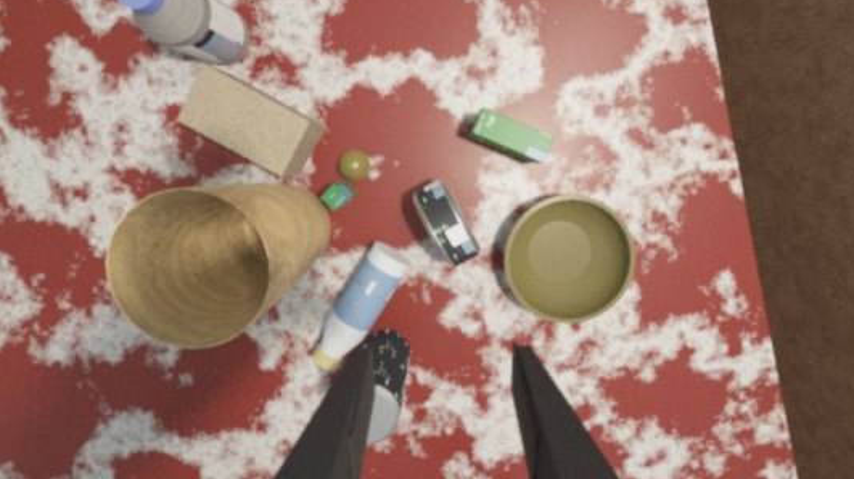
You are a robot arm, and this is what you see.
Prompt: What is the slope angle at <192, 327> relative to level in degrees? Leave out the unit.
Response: 89

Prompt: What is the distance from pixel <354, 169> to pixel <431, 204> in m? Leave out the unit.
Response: 0.096

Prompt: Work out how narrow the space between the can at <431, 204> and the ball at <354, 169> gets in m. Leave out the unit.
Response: 0.056

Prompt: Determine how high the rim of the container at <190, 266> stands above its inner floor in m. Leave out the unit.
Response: 0.190

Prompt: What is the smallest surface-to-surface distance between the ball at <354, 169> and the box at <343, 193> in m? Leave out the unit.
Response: 0.006

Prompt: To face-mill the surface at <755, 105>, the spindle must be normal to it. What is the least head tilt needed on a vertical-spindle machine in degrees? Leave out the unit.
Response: 90

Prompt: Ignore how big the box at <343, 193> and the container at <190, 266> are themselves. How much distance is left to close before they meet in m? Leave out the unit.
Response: 0.012

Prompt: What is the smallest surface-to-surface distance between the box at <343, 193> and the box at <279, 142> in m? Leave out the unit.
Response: 0.040

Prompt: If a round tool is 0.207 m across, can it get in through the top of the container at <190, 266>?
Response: No

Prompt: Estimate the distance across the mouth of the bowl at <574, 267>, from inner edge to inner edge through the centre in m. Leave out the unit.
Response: 0.123

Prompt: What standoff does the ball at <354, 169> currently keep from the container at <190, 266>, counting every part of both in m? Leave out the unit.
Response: 0.039

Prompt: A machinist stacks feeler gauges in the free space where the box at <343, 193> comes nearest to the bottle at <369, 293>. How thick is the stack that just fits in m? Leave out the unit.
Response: 0.050

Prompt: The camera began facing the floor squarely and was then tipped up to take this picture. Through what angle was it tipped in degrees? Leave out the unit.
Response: 10

